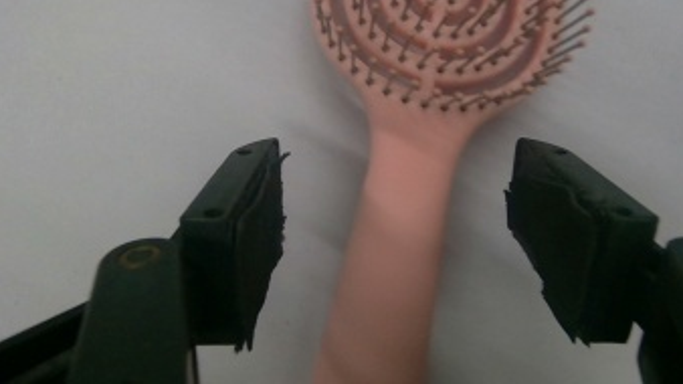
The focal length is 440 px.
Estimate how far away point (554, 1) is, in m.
0.109
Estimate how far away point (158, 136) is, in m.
0.123
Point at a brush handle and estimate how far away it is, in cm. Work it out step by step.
Position in the image: (378, 328)
Edge pixels: (346, 253), (440, 268)
Size in the image = sqrt((440 - 346)^2 + (268 - 253)^2) = 95 px
Physical size ≈ 2.2 cm
Depth = focal length * physical size / size in the image = 440 * 2.2 / 95 = 10.2 cm
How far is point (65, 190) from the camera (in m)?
0.121
